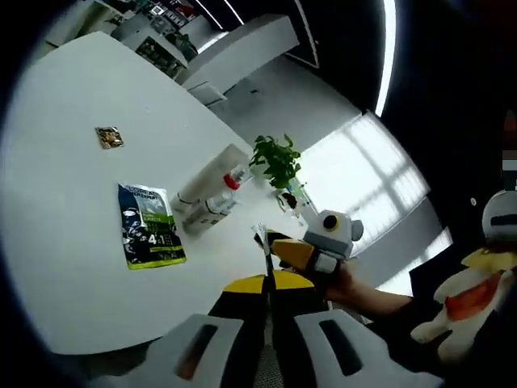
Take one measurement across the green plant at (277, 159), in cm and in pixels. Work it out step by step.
Real size ≈ 37.3 cm
Edge pixels: (256, 139), (295, 175)
Apparent size = √((295 − 256)² + (175 − 139)²) = 53 px
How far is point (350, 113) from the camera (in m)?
2.45
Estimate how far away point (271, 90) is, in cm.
301.5
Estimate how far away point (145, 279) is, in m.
0.18
